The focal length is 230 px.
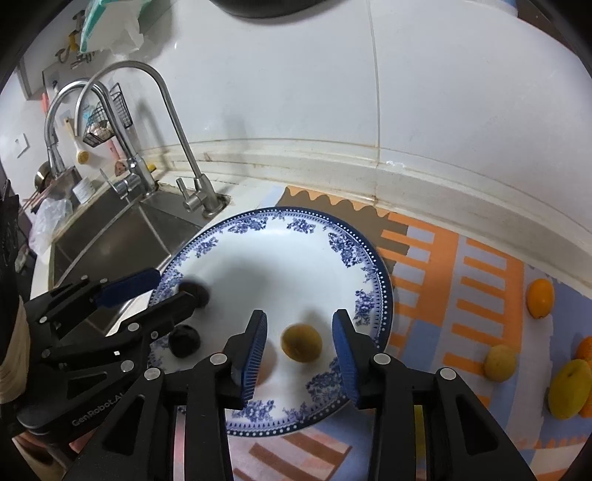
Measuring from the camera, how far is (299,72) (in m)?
0.197

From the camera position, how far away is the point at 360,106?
0.648ft

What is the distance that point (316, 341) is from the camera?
0.469 feet

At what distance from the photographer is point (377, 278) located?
17.0cm

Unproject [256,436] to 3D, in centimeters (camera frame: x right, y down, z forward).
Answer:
(-2.6, 11.1, 10.5)

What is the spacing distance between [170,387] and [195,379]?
0.038 ft

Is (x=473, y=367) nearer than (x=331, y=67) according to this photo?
Yes

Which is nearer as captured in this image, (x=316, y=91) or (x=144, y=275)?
(x=144, y=275)

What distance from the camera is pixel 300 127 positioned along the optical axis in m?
0.256

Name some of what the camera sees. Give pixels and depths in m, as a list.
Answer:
- blue-and-white plate (281,225): 0.236 m
- yellow-brown fruit (300,341): 0.141 m
- patterned mat (463,281): 0.165 m

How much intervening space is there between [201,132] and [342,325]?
1.370 feet

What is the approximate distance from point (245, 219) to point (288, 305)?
118mm

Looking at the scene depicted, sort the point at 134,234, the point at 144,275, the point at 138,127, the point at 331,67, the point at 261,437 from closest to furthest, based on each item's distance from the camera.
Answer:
1. the point at 261,437
2. the point at 144,275
3. the point at 331,67
4. the point at 134,234
5. the point at 138,127

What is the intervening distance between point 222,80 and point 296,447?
41.5 cm

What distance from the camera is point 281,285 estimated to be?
0.192 meters

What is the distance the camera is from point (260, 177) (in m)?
0.336

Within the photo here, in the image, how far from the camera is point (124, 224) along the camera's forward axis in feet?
1.272

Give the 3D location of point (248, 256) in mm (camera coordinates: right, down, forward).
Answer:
(-50, 2, 221)
